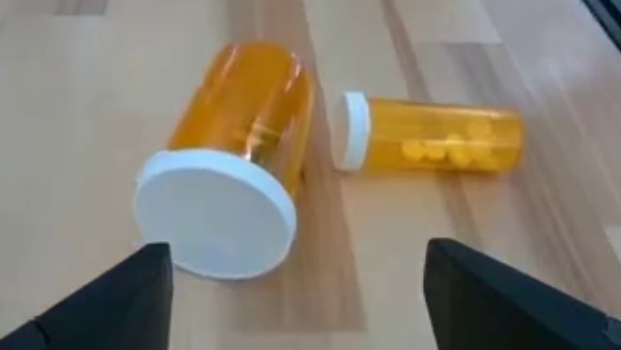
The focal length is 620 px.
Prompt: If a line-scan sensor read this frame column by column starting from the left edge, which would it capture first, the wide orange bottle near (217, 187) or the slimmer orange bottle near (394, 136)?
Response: the wide orange bottle

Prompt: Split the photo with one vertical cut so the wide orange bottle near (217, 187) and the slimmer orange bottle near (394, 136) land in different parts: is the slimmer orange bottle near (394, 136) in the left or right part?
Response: right

